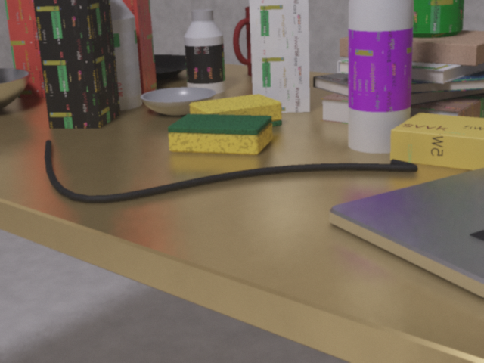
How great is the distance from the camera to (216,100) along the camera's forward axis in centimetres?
83.0

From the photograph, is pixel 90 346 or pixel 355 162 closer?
pixel 355 162

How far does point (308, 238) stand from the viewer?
500mm

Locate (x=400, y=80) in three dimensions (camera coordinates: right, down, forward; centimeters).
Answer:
(14.7, -9.4, 67.5)

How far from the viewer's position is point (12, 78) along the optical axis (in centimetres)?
101.2

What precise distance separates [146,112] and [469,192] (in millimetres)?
482

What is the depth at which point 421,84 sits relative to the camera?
0.759 m

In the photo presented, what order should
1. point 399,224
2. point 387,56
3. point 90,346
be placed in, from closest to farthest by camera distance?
1. point 399,224
2. point 387,56
3. point 90,346

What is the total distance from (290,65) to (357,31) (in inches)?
7.61

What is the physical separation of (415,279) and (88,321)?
1520 mm

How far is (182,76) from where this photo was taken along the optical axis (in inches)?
45.78

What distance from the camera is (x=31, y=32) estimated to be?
100.5 centimetres

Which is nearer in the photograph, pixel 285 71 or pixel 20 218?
pixel 20 218

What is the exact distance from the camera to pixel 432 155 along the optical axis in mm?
644

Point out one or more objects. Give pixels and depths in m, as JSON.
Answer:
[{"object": "bottle", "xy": [204, 52], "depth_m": 0.988}, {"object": "bowl", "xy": [176, 96], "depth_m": 0.941}]

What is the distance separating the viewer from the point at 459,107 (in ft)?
2.459

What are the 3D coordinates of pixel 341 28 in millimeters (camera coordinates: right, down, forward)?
(462, -712, 3371)

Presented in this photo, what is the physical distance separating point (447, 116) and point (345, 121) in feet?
0.469
